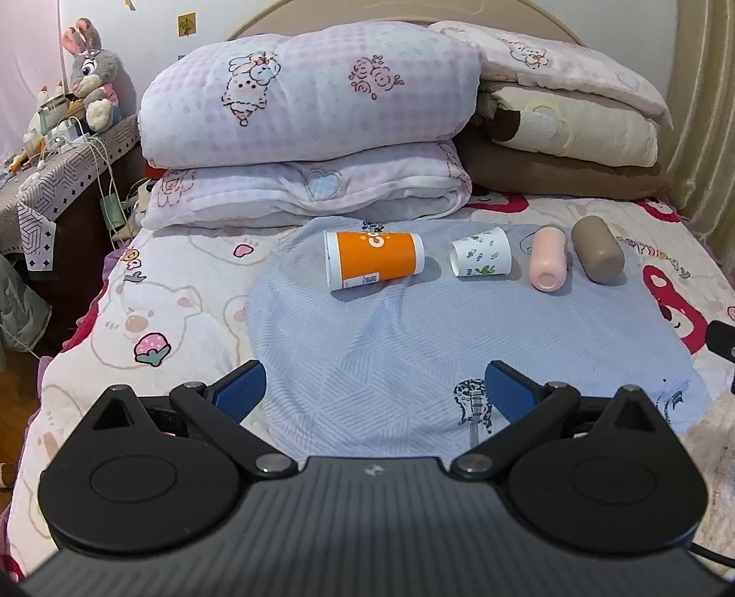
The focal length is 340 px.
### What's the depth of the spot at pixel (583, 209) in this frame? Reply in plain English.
Around 27.0 inches.

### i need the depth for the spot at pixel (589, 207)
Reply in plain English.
The camera is 27.2 inches from the spot at pixel (589, 207).

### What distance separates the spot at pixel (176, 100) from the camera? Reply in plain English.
Depth: 18.1 inches.

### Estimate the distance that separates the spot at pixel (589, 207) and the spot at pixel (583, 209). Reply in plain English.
About 1.0 inches apart.

